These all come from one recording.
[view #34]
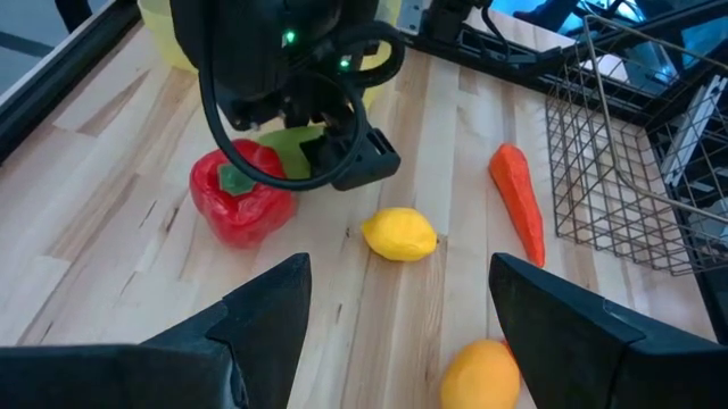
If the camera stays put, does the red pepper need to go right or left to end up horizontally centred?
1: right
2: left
1

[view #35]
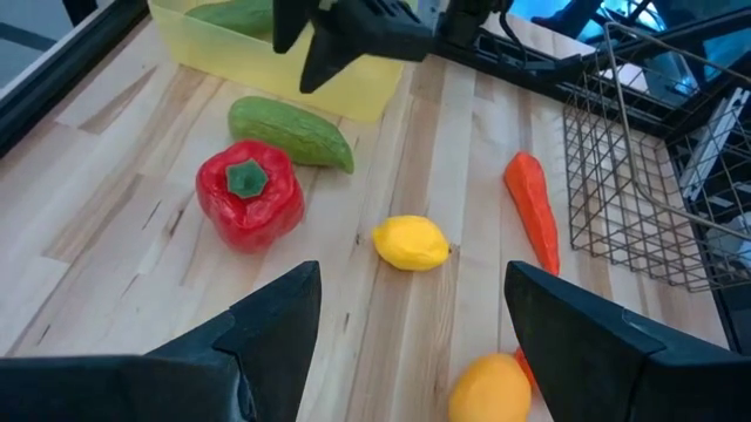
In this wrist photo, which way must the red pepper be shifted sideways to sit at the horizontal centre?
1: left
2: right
2

